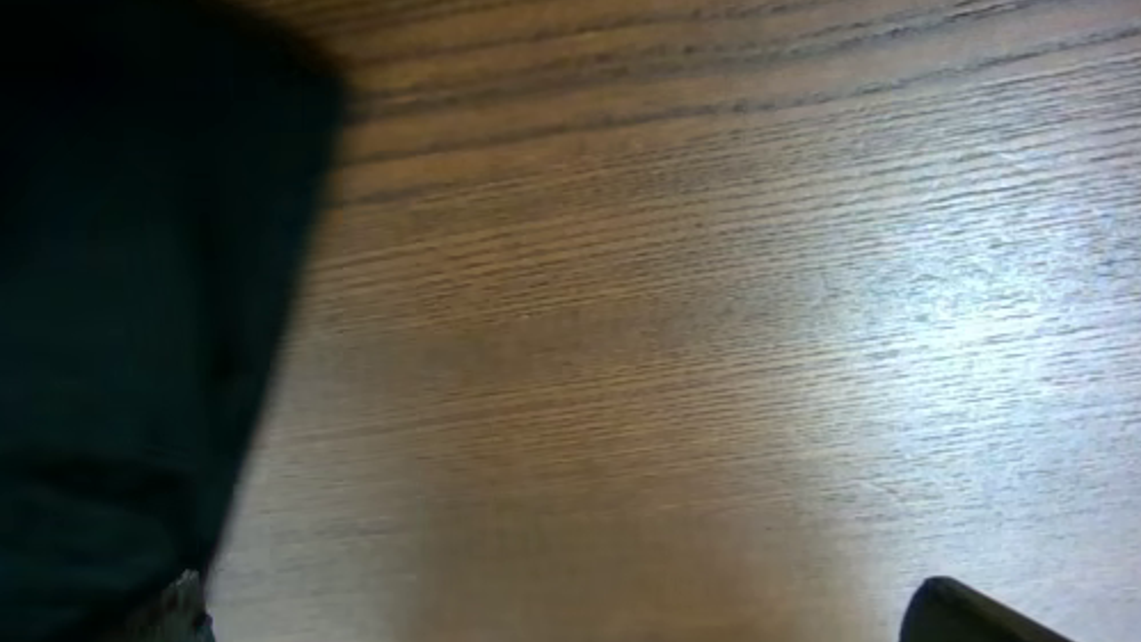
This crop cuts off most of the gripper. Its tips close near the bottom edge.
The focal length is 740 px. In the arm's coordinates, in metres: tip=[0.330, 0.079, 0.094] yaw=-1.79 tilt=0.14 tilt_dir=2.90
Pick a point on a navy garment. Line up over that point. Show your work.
Navy garment: at (88, 124)
Spot straight below the gripper: (559, 253)
Gap right in the picture ≈ -0.106 m
Gap up in the picture ≈ 0.033 m
Picture right, in the arm's axes = (cos(yaw), sin(yaw)) = (cos(-1.79), sin(-1.79)) = (-0.217, -0.976)
Picture up, in the arm's axes = (-sin(yaw), cos(yaw)) = (0.976, -0.217)
Move = gap right × picture right + gap up × picture up = -0.106 × (-0.217, -0.976) + 0.033 × (0.976, -0.217) = (0.055, 0.096) m
Target = tip + move = (0.330, 0.079) + (0.055, 0.096) = (0.385, 0.175) m
Distance to move = √(0.055² + 0.096²) = 0.111 m
Lined up to begin with (within 0.02 m)? 0.111 ≥ 0.02, so no
